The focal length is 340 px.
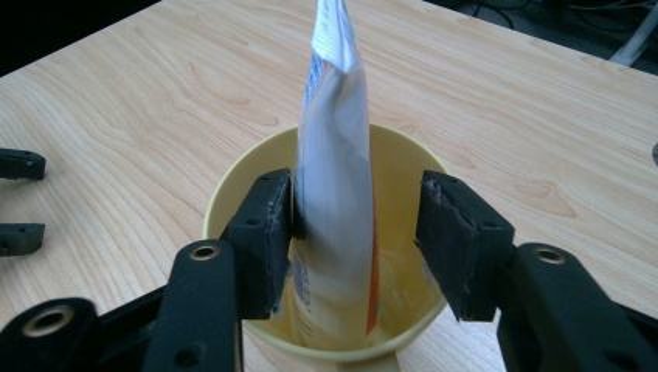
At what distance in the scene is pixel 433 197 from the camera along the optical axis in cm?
9.2

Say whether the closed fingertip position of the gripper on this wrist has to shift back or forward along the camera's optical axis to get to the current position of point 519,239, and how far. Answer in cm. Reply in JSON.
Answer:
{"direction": "forward", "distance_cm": 9.3}

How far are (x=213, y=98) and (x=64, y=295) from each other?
0.620 ft

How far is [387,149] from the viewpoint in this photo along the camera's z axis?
0.135 m

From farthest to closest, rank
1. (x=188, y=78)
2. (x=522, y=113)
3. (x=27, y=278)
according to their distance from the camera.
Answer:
(x=188, y=78)
(x=522, y=113)
(x=27, y=278)

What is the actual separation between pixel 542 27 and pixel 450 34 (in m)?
1.477

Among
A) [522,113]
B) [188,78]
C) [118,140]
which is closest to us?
[522,113]

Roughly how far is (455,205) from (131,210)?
237mm

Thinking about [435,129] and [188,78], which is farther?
[188,78]

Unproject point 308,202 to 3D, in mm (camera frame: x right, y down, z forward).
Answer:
(-5, 4, 81)

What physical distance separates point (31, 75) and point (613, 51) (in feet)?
5.823

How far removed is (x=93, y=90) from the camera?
1.089ft

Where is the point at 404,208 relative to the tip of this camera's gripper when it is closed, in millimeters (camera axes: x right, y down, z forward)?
(24, 3, 34)

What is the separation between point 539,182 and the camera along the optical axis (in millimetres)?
228

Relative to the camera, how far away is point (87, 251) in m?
0.226

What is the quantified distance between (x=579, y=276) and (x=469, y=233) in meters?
0.021

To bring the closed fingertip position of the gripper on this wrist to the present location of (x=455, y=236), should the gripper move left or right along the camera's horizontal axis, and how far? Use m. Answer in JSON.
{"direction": "right", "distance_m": 0.022}

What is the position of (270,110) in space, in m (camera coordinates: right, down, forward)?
(-0.050, -0.065, 0.292)

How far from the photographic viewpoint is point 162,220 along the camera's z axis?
0.235m

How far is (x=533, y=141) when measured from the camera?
24.9cm

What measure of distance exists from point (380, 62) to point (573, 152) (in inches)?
6.92

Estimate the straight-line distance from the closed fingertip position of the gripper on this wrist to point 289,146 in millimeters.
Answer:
33

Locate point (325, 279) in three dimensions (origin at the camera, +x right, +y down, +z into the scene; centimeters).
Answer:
(-0.1, 2.4, 8.7)

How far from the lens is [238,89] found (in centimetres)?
31.4

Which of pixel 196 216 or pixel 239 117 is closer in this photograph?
pixel 196 216

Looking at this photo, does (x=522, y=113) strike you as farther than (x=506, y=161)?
Yes

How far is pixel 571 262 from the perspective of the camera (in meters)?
0.066
